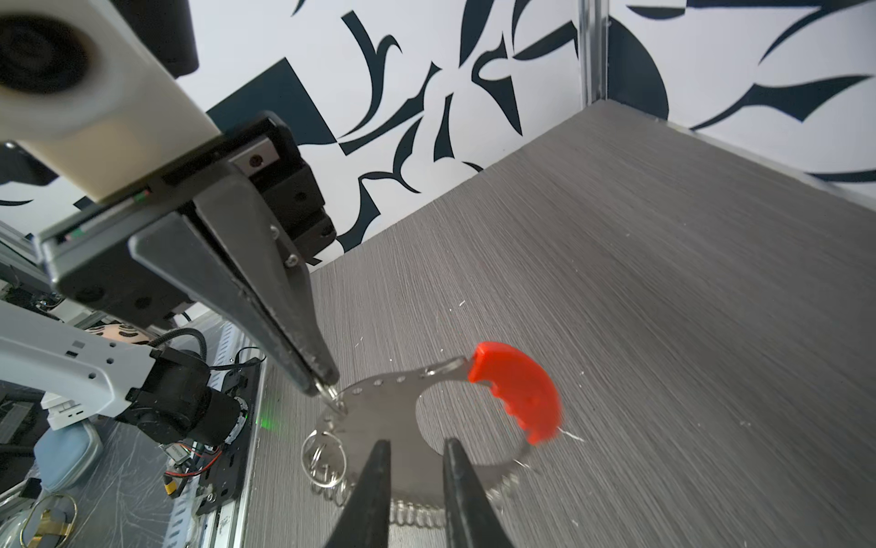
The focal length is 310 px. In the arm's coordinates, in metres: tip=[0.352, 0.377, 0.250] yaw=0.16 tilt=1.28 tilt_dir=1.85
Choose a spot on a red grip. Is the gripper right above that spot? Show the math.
Red grip: pixel (524, 387)
Spot straight below the gripper: (527, 546)
Offset right in the image: about 0.035 m
Offset up in the image: about 0.040 m
Image right, in the arm's axes = (cos(yaw), sin(yaw)) = (cos(0.16), sin(0.16)) = (0.987, 0.159)
Image up, in the arm's axes = (-sin(yaw), cos(yaw)) = (-0.159, 0.987)
Move = offset right * image right + offset up * image up = 0.035 * (0.987, 0.159) + 0.040 * (-0.159, 0.987) = (0.028, 0.045) m
Goal = tip + move = (0.352, 0.377) + (0.028, 0.045) = (0.380, 0.422) m
Distance to move = sqrt(0.028^2 + 0.045^2) = 0.053 m
Lined up (within 0.02 m)? 0.053 >= 0.02, so no
